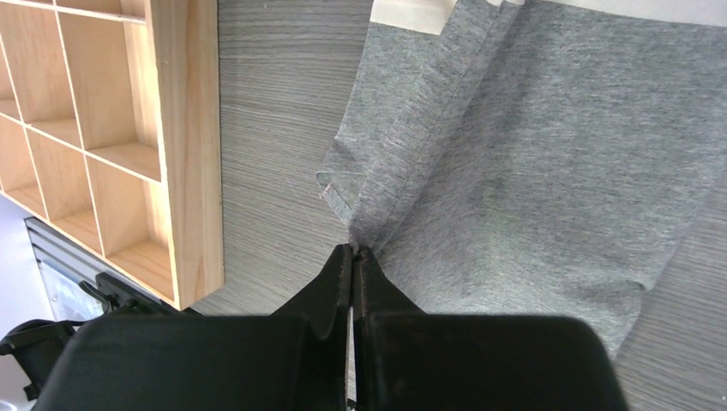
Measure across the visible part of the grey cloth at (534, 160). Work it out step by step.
Actual size ~ 18.0 cm
Endpoints: (344, 115), (703, 200)
Size in the image = sqrt((703 - 344)**2 + (200 - 115)**2) = 369 px
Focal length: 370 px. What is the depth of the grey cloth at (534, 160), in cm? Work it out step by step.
Distance = focal length * actual size / size in the image = 370 * 18.0 / 369 = 18.0 cm
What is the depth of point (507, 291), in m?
0.21
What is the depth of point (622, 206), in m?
0.17
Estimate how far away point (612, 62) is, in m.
0.16
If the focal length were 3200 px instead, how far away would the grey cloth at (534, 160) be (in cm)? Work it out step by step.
Distance = focal length * actual size / size in the image = 3200 * 18.0 / 369 = 156.1 cm
